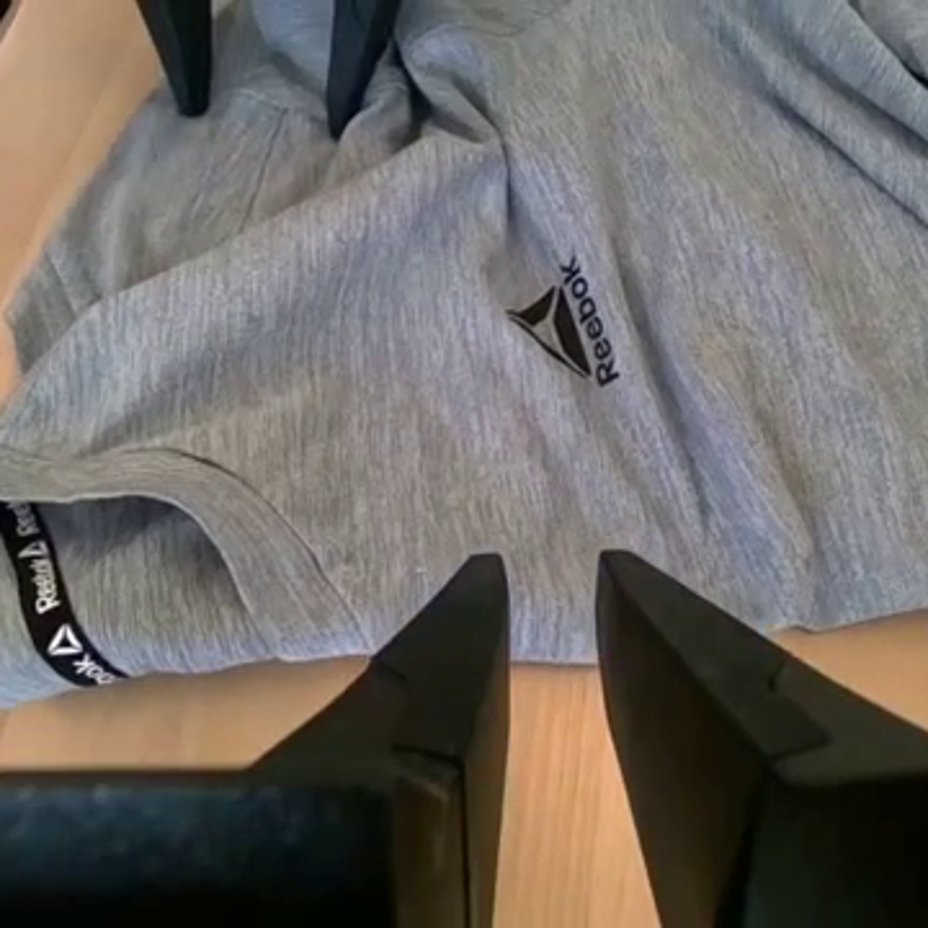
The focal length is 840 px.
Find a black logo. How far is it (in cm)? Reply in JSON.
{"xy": [558, 326], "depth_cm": 23.9}
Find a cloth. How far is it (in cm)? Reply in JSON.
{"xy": [774, 292], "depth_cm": 24.3}
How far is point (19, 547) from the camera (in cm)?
18.5
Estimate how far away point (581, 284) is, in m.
0.241
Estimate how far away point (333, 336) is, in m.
0.232
